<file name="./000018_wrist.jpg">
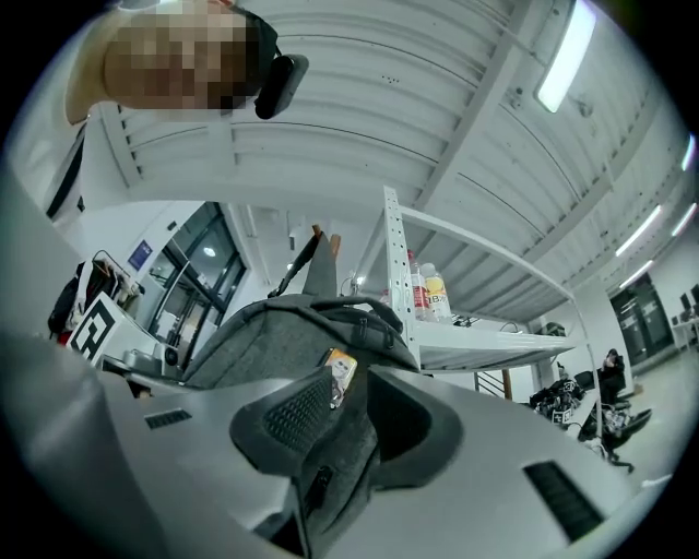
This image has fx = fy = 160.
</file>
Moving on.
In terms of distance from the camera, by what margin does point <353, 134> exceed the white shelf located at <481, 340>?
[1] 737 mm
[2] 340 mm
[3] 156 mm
1

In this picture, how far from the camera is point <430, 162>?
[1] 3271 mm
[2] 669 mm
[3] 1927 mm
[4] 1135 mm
4

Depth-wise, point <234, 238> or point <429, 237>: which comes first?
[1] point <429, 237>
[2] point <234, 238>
1

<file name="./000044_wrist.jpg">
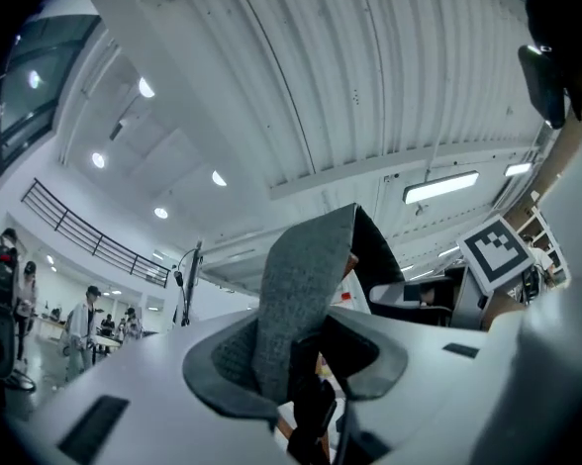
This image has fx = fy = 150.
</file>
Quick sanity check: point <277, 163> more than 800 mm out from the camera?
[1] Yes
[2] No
1

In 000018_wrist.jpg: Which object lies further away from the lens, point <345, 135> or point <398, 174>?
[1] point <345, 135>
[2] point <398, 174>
2

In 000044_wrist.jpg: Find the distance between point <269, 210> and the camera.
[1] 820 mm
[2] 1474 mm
2

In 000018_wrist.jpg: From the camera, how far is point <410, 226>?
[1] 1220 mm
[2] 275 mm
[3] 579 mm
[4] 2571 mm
3

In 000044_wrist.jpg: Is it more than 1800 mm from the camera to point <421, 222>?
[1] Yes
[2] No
1

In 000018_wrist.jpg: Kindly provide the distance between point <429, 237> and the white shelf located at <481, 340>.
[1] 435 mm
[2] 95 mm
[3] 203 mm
1

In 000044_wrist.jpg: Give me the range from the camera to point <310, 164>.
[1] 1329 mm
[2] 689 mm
1

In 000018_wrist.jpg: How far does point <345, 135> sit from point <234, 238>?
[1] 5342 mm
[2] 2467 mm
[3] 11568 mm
1

